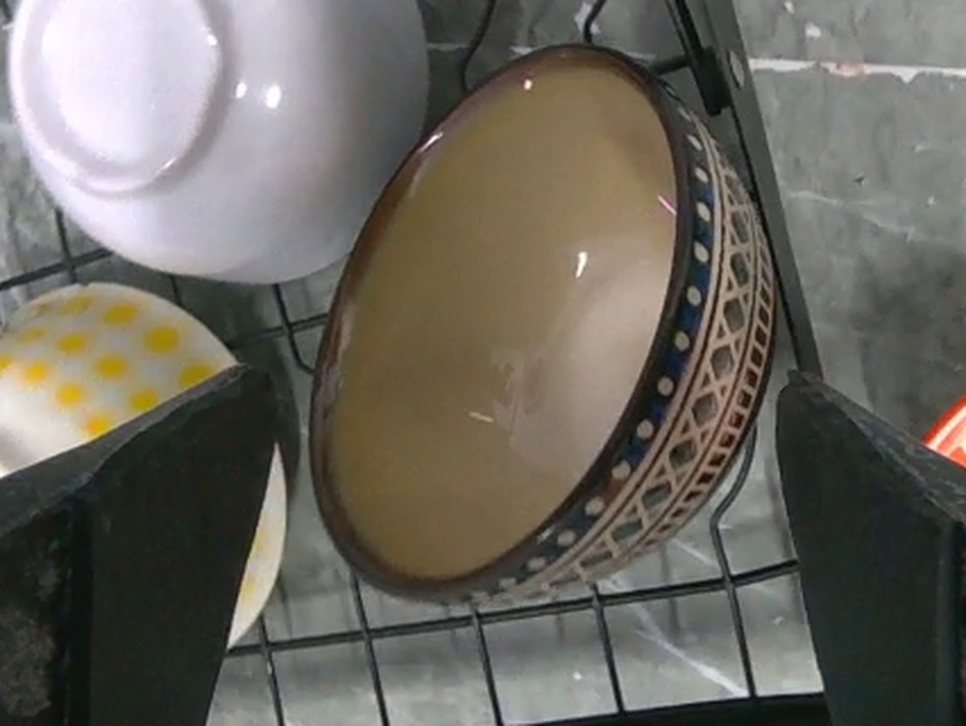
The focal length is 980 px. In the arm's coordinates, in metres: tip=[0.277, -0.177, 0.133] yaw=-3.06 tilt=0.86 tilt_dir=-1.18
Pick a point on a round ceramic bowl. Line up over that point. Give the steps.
Round ceramic bowl: at (547, 332)
Where the gripper would land: (624, 334)
Error right in the picture ≈ -0.019 m
Error up in the picture ≈ -0.001 m
Picture right, in the arm's axes = (cos(yaw), sin(yaw)) = (cos(-3.06), sin(-3.06)) = (-0.997, -0.082)
Picture up, in the arm's axes = (-sin(yaw), cos(yaw)) = (0.082, -0.997)
Move = error right * picture right + error up * picture up = -0.019 * (-0.997, -0.082) + (-0.001) * (0.082, -0.997) = (0.019, 0.003) m
New position = tip + move = (0.277, -0.177) + (0.019, 0.003) = (0.296, -0.174) m
Distance to move = sqrt(0.019^2 + 0.003^2) = 0.019 m
Lined up already (within 0.02 m)? 0.019 < 0.02, so yes
